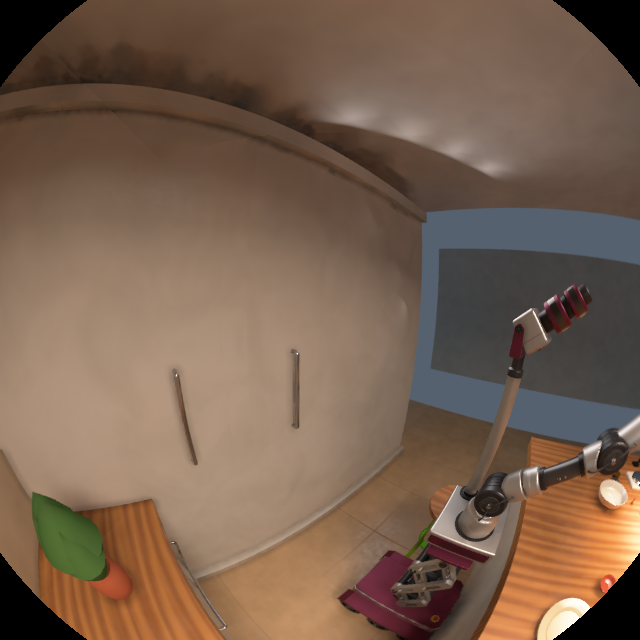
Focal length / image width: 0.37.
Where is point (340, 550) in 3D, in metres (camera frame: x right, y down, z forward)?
(0.155, 1.738, 1.195)

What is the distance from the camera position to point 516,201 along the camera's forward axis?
5.619ft

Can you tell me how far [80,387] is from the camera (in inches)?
20.82

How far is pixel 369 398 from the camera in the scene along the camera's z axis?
5.980 feet

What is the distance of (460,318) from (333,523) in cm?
497.8

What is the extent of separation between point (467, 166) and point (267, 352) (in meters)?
2.048

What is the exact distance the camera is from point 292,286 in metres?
1.173

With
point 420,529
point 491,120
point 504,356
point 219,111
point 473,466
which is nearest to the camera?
point 219,111

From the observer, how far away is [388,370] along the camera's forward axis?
77.94 inches

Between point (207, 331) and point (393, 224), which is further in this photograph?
point (393, 224)

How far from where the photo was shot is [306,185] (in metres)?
1.144

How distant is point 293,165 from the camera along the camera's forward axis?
1065 millimetres

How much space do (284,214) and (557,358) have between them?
18.828ft

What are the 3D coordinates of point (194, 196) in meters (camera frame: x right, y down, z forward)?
(-0.499, -0.491, 0.770)

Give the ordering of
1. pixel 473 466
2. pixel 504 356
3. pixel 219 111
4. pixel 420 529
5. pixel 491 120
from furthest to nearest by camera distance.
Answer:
pixel 504 356 → pixel 473 466 → pixel 420 529 → pixel 491 120 → pixel 219 111

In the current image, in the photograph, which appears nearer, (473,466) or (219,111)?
(219,111)

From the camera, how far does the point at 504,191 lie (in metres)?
1.606

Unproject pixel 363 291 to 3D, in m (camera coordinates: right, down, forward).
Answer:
(0.294, -0.193, 1.586)

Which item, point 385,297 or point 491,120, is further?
point 385,297

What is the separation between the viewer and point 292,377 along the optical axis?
48.89 inches

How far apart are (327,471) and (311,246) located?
1.599 meters

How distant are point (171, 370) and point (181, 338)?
0.136 meters

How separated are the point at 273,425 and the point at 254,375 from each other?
13.00 inches
